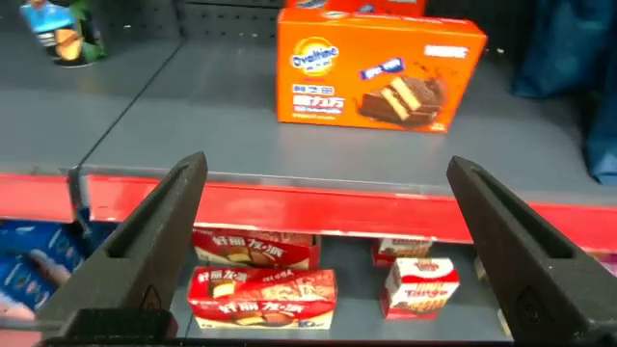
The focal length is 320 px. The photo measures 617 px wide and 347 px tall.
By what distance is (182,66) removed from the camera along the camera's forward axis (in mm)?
425

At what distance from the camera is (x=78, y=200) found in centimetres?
27.6

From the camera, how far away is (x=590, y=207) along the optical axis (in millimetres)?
266

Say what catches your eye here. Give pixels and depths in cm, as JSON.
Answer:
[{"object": "orange cake box", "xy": [375, 70], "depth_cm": 28.7}]

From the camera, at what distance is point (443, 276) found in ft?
1.685

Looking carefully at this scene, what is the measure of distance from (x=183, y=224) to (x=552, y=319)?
99 mm

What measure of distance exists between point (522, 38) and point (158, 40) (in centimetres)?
55.5

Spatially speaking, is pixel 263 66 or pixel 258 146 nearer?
pixel 258 146

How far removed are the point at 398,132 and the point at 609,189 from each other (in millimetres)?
188

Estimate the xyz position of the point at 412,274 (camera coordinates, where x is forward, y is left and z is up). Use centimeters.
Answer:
(51.4, -17.1, -16.5)

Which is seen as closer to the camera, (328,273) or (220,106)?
(220,106)

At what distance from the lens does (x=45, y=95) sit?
36.0 cm

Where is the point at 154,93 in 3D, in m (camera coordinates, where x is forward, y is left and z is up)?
(0.369, 0.179, 0.093)

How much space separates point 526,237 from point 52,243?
0.705m

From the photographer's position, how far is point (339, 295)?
610 millimetres

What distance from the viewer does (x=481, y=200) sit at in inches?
3.90

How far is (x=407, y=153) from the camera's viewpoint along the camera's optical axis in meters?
0.300

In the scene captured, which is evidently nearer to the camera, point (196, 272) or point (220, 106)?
point (220, 106)
